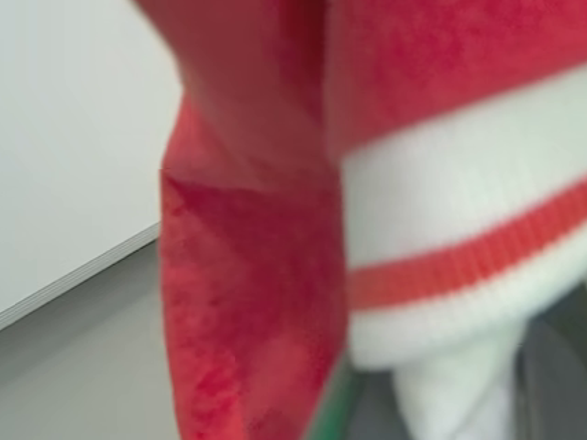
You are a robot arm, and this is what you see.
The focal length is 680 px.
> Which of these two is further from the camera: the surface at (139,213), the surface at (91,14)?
That would be the surface at (139,213).
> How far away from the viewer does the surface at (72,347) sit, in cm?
Roughly 74.6 centimetres.
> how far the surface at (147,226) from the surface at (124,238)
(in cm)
About 2.4 centimetres.
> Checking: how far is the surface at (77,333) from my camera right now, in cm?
Looks like 75.8 centimetres.
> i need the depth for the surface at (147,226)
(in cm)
Close to 72.5 centimetres.
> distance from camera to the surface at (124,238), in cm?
Around 71.9 centimetres.
